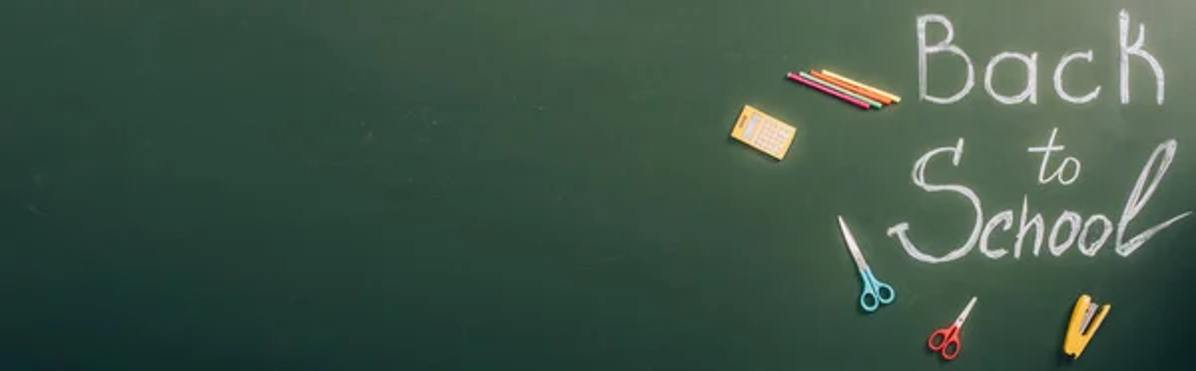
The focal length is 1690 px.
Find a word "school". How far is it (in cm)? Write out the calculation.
Pixel: (1039, 226)
Edge pixels: (892, 230), (1187, 214)
Apparent span = sqrt((1187 - 892)**2 + (230 - 214)**2) = 295 px
Physical span ~ 53.0 cm
Distance = focal length * physical span / apparent span = 1690 * 53.0 / 295 = 303.6 cm
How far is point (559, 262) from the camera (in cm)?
290.0
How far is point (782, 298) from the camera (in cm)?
297.8
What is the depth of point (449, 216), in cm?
286.2
